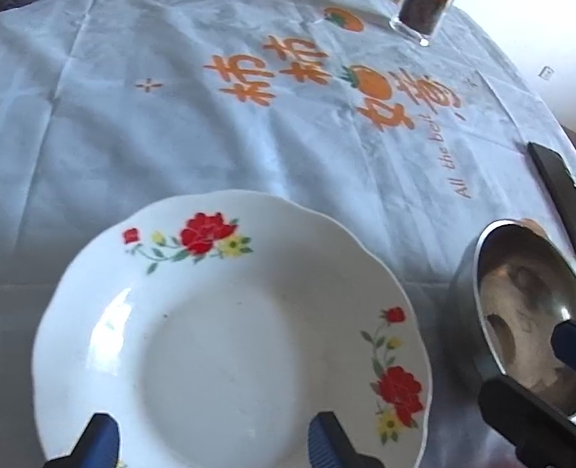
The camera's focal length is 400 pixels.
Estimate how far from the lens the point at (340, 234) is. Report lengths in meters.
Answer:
approximately 0.209 m
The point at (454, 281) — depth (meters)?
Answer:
approximately 0.216 m
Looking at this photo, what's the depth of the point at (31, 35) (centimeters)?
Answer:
approximately 32.6 cm
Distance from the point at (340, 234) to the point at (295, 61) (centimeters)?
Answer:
approximately 23.4 cm
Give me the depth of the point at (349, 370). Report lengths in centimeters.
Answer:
approximately 19.1 cm
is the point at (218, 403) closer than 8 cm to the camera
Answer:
nope
